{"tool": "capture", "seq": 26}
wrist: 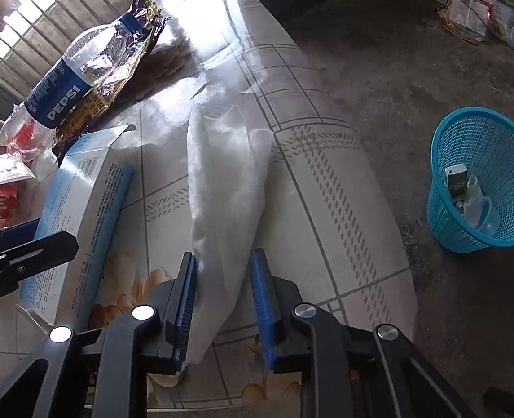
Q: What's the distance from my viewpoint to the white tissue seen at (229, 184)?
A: Around 13.7 centimetres
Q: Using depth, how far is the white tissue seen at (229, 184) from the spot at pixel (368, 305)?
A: Around 8.9 centimetres
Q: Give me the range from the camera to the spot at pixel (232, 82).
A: Around 19.6 centimetres
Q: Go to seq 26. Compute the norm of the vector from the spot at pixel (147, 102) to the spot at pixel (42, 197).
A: Around 16.6 centimetres
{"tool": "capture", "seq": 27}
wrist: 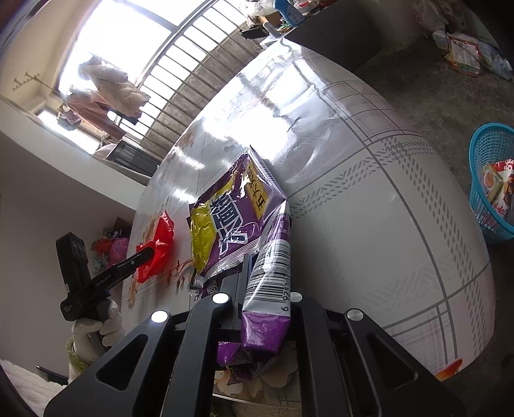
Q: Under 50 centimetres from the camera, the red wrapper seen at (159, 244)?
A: Yep
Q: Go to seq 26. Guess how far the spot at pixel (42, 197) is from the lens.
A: Around 24.2 centimetres
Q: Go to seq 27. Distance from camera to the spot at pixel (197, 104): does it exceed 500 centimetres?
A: Nope
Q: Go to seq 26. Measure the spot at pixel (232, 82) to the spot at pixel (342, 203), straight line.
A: Around 12.6 centimetres
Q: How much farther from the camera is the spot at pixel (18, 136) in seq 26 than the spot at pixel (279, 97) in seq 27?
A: 6.8 centimetres
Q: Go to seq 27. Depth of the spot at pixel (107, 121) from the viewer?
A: Around 140.5 centimetres
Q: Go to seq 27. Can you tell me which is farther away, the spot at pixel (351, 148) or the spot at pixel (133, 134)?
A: The spot at pixel (133, 134)
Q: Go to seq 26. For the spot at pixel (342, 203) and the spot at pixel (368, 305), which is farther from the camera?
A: The spot at pixel (342, 203)
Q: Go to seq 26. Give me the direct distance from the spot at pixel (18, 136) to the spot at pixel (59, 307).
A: Around 31.6 centimetres
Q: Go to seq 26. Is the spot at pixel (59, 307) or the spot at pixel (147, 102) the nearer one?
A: The spot at pixel (59, 307)
